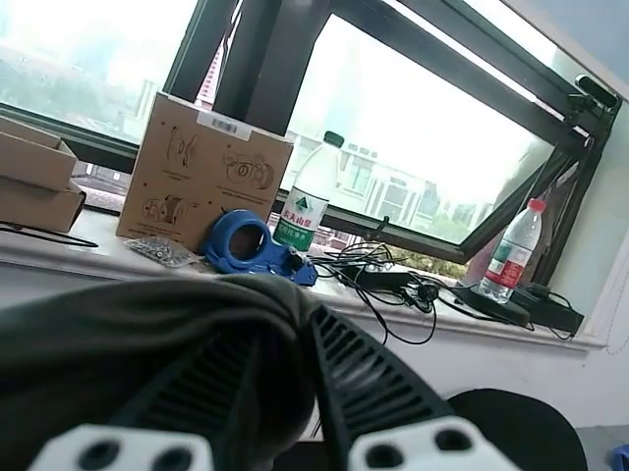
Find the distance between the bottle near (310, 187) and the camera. In camera coordinates, the bottle near (310, 187) has a depth of 71.5 centimetres.
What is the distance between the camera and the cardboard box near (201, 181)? In camera coordinates, the cardboard box near (201, 181) has a depth of 60.5 centimetres.
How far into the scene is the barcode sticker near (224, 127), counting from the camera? Looking through the camera, the barcode sticker near (224, 127) is about 59.8 centimetres away.
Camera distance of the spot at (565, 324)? The camera is separated from the spot at (565, 324) by 101.5 centimetres.
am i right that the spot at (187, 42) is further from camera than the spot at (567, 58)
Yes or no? No.
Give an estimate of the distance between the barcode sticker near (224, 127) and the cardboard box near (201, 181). The cardboard box near (201, 181) lies at a distance from the barcode sticker near (224, 127) of about 7.9 centimetres.
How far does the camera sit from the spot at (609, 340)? Looking through the camera, the spot at (609, 340) is about 108.4 centimetres away.
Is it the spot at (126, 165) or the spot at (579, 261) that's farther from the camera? Of the spot at (126, 165) and the spot at (579, 261), the camera is farther from the spot at (579, 261).
